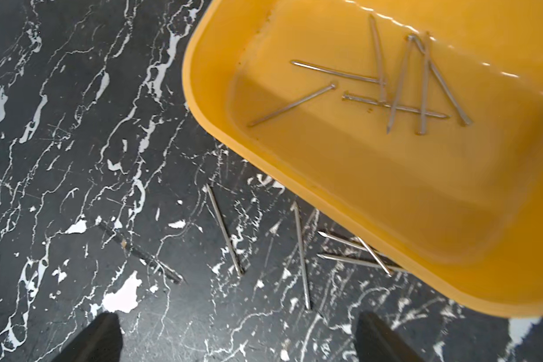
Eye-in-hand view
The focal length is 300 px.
how far ahead of the gripper tips is the short grey metal rod located at <333, 84> along its axis
[mm] -> ~175 mm.
Determine the axial distance between the fingertips and the yellow box located at <507, 206>. [mm] -> ~101 mm.
need to line the fingers up with the short grey metal rod located at <333, 84>, which way, left or right? -> Right.
Before grasping, in my camera's picture, do I need to go up or down to point straight at the short grey metal rod located at <333, 84>? -> Up.
Left or right of the gripper: the yellow box located at <507, 206>? -> Right.
